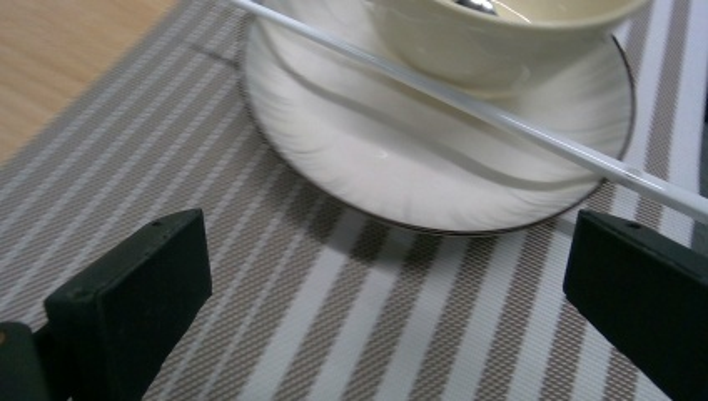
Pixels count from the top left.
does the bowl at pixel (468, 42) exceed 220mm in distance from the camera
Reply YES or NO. NO
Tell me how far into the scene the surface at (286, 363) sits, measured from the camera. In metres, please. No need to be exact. 0.14m
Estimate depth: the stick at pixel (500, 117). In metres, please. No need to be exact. 0.16m
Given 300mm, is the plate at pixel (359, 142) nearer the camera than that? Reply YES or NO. YES
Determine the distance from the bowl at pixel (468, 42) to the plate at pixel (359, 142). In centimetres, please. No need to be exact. 7cm
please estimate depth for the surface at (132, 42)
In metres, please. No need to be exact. 0.20m
